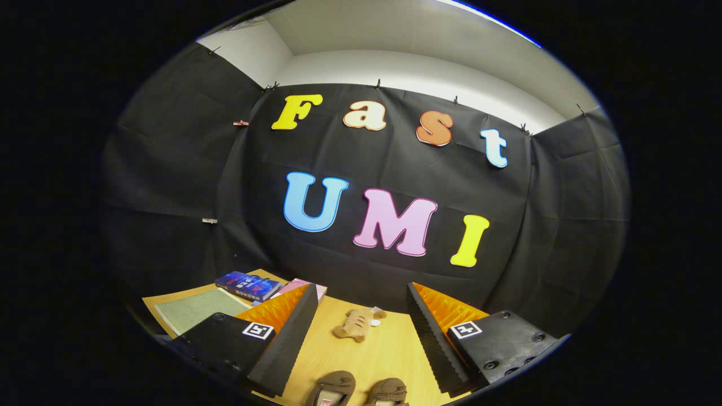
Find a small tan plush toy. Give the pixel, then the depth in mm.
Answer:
[355,326], 527 mm

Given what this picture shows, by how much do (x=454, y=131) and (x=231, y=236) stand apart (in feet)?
5.121

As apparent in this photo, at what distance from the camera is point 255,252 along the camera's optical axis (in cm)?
100.6

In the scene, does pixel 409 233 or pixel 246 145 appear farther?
pixel 246 145

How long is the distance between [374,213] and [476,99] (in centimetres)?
122.3

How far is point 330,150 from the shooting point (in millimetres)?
935

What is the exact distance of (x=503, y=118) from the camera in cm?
89.4

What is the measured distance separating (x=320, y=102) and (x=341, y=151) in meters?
0.475

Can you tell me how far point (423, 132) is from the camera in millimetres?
887

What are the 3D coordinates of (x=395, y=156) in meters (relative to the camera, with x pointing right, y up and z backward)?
(0.148, 0.311, -0.891)

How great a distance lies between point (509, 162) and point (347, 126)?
98.0 cm

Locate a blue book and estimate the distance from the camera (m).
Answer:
(248,285), 0.614 m

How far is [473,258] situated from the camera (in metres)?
0.830

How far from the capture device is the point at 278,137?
3.252 ft

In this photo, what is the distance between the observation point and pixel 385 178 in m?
0.892

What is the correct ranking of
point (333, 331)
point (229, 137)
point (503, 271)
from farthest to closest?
1. point (229, 137)
2. point (503, 271)
3. point (333, 331)

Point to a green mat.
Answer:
(192,309)

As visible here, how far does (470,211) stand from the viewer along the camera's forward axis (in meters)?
0.839

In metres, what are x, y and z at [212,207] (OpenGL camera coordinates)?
(-1.028, 0.023, -0.927)

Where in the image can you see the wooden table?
[366, 354]

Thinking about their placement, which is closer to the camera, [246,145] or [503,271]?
[503,271]
